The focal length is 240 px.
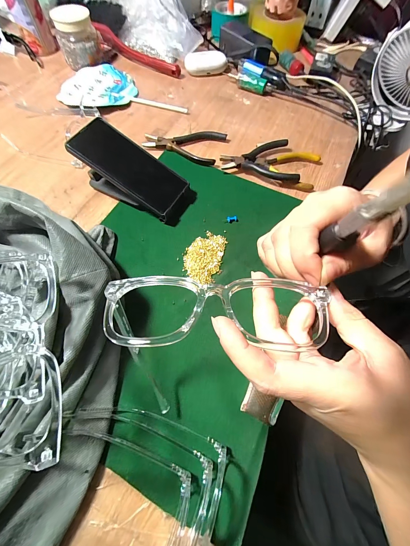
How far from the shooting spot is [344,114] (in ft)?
1.524

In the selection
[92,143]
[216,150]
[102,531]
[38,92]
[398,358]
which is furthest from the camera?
[38,92]

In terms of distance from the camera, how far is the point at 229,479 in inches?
9.08

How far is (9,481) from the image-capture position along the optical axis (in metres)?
0.190

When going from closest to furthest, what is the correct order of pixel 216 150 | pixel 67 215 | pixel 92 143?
pixel 92 143 → pixel 67 215 → pixel 216 150

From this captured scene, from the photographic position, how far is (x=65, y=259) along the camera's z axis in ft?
0.746

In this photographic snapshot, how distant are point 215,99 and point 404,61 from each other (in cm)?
33.5

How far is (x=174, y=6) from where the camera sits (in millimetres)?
494

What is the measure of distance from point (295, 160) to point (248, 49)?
300mm

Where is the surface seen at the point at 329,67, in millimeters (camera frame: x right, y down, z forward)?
(270, -444, 515)

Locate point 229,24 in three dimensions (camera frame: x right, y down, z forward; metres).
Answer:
(0.055, -0.555, 0.532)

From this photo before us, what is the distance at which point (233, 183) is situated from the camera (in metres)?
0.397

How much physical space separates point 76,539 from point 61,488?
0.164ft

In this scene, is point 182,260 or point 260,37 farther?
point 260,37

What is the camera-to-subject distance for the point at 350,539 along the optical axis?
290 mm

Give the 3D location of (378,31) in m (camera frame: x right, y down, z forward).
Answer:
(0.464, -0.644, 0.636)

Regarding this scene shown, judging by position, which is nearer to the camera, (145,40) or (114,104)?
(114,104)

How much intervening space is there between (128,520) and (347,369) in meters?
0.249

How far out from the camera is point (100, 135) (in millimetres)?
339

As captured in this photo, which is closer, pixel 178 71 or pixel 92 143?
pixel 92 143

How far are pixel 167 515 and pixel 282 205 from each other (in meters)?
0.396

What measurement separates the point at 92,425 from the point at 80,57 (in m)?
0.693

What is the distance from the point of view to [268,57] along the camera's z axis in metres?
0.552
